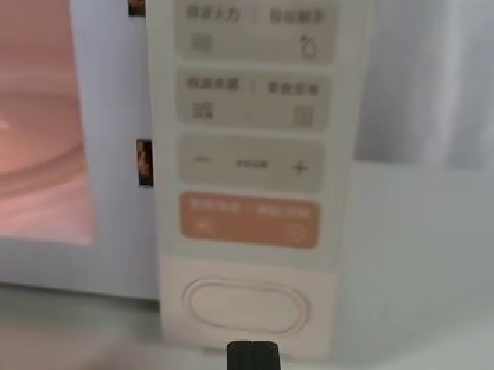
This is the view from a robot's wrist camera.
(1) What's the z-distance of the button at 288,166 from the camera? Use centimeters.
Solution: 21.5 cm
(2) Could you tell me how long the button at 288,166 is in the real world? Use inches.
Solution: 2.3 in
